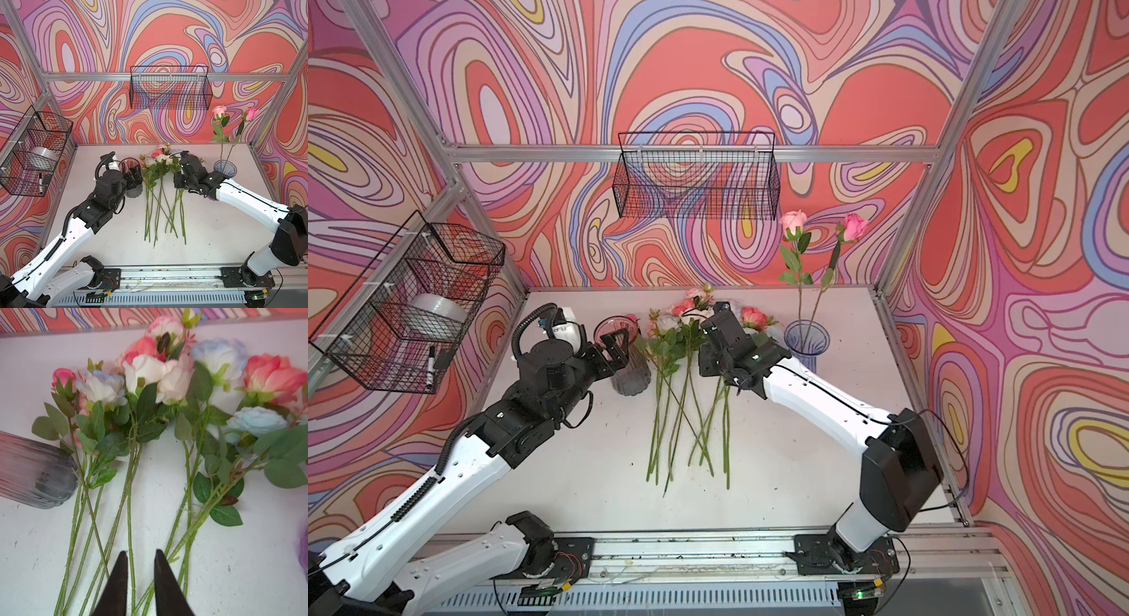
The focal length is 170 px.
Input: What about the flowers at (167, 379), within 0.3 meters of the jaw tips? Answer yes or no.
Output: yes
